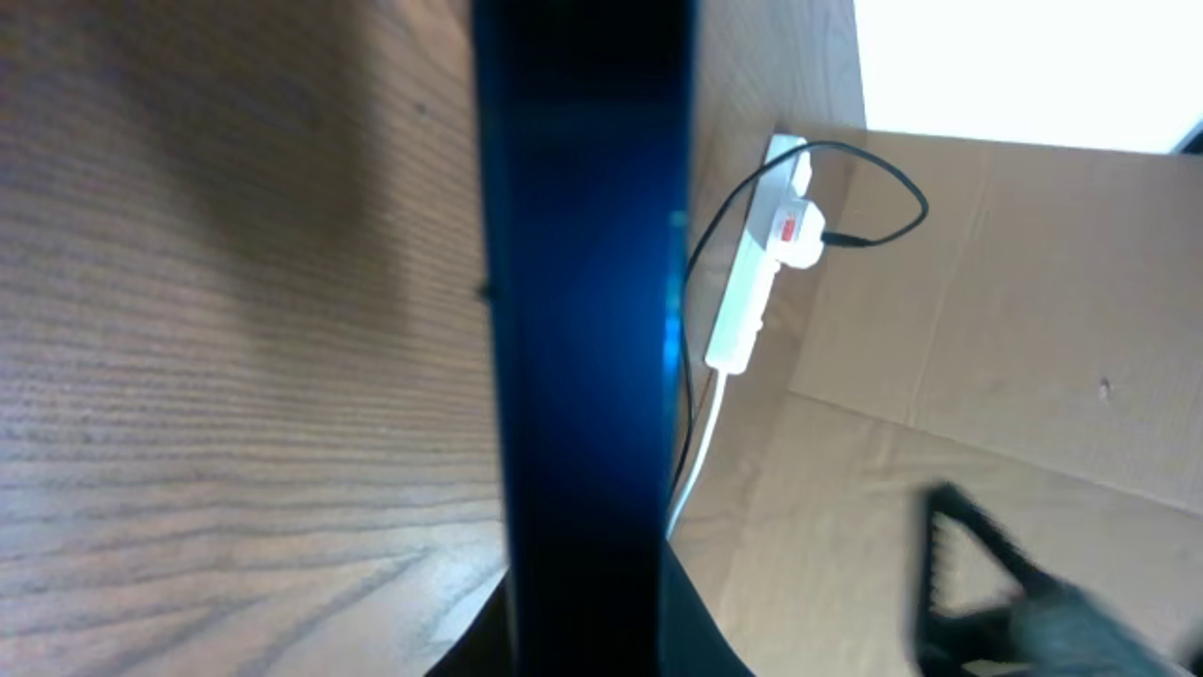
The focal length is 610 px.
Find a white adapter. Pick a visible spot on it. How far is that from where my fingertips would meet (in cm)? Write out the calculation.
Where the fingertips would meet: at (599, 556), depth ≈ 9.5 cm
White adapter: at (782, 226), depth ≈ 49.3 cm
Ahead = object depth - fingertip depth = 49.3 - 9.5 = 39.8 cm
Right of the fingertips ≈ 14.4 cm
Down from the fingertips ≈ -12.6 cm
Straight-line distance = √(ahead² + right² + down²) = √(39.8² + 14.4² + (-12.6)²) = 44.2 cm
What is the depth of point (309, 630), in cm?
21.3
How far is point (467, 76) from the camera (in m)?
0.21
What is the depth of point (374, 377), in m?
0.21
